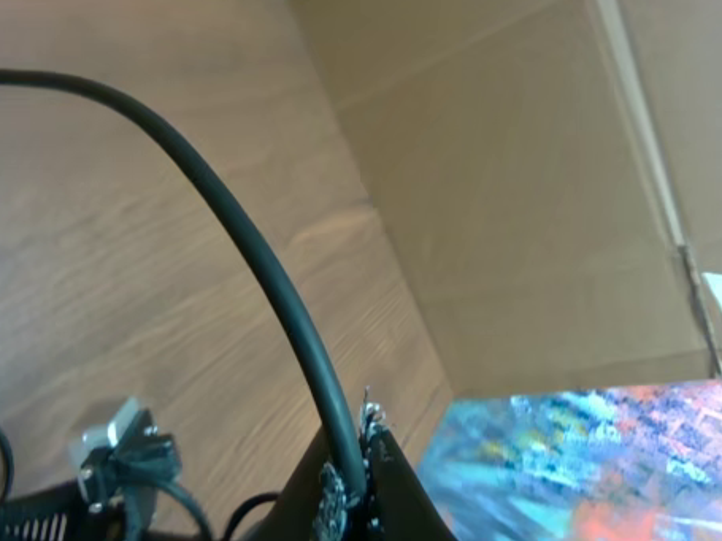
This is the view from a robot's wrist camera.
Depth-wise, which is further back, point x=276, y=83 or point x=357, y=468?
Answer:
Point x=276, y=83.
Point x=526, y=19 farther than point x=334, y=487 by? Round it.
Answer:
64 cm.
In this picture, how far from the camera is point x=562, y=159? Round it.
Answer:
76 cm.
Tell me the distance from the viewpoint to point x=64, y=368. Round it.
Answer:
45 cm.
